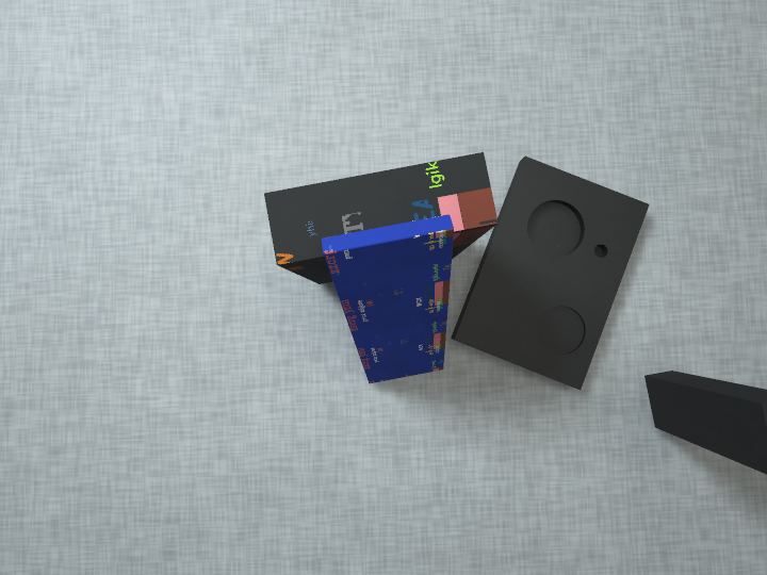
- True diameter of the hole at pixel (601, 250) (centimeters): 1.2
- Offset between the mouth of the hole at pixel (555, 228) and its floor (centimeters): 0.9
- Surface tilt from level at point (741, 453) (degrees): 90
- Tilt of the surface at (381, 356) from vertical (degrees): 28
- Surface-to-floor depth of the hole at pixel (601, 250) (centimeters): 1.0
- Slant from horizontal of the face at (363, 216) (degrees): 0
